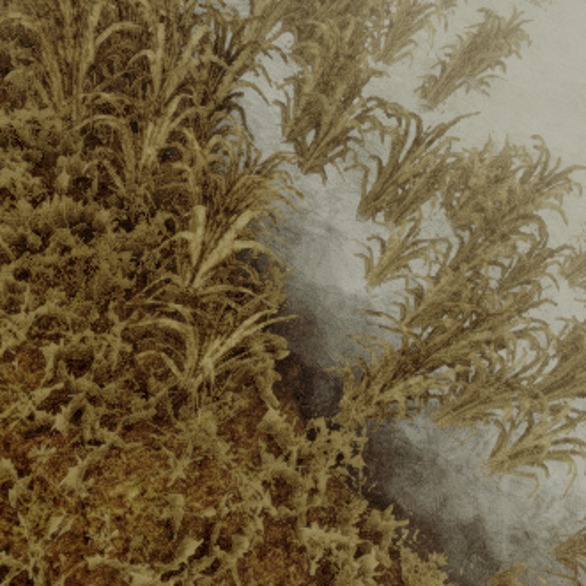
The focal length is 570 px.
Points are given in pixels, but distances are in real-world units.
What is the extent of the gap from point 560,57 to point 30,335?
34.3 ft

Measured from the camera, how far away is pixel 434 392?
19.0ft

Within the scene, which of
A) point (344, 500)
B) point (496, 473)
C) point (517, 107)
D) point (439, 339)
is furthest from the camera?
point (517, 107)

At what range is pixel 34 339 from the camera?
4.84m

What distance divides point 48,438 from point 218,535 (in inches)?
55.7

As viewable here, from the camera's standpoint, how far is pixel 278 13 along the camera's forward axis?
616 centimetres

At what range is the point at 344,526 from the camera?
4.71 m

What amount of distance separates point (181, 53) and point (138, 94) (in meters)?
0.73

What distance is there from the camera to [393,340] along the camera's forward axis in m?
5.88

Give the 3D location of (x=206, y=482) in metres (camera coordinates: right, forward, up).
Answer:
(-0.60, 4.74, -1.41)

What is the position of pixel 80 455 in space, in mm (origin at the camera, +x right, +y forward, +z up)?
(-1460, 4599, -1126)

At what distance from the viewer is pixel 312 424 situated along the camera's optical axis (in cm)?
517

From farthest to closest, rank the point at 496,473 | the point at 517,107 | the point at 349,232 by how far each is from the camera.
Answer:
the point at 517,107, the point at 349,232, the point at 496,473

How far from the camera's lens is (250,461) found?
16.1 ft

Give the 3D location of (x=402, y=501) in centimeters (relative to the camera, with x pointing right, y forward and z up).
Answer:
(101, 514, -180)

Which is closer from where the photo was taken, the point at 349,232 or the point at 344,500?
the point at 344,500

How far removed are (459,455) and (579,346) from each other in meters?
1.71

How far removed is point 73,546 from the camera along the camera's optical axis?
4.37 metres

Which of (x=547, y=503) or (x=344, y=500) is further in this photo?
(x=547, y=503)

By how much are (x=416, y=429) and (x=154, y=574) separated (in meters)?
2.52

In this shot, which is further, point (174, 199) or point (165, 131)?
point (174, 199)

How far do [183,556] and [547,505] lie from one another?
11.7 ft

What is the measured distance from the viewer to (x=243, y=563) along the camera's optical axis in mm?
4585
